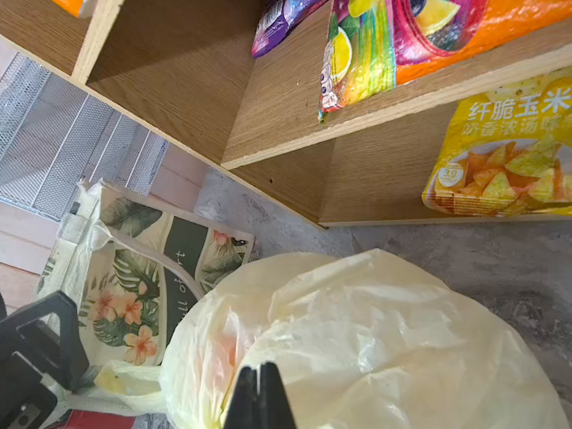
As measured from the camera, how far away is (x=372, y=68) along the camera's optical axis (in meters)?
0.18

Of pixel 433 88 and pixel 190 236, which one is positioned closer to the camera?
pixel 433 88

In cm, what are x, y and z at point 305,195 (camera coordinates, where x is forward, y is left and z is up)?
(42.1, -2.1, 2.3)

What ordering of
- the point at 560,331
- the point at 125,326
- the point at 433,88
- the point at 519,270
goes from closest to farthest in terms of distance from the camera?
the point at 433,88 → the point at 560,331 → the point at 519,270 → the point at 125,326

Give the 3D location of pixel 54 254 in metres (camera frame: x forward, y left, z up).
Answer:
(0.477, 0.349, -0.055)

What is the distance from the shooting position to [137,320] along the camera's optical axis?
1.292 ft

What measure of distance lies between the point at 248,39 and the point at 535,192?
0.30m

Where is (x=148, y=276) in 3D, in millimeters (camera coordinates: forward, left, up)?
(424, 180, -74)

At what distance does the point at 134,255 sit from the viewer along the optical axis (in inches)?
16.41

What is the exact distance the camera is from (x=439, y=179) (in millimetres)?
310

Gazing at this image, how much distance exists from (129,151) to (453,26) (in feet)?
2.12

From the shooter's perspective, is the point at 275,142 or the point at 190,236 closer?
the point at 275,142

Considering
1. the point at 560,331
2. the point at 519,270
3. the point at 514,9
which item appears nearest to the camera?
the point at 514,9

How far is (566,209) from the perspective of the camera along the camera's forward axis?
0.23 meters

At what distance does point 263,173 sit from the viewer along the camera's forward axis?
380 millimetres

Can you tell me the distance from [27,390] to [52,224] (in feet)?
1.82

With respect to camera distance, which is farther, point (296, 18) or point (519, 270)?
point (296, 18)

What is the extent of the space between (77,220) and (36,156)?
192 mm

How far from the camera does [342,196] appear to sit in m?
0.42

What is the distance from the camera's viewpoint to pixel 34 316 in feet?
0.66

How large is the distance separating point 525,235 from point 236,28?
33.2 cm

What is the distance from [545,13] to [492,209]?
164 mm

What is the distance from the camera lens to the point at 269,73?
0.34 meters
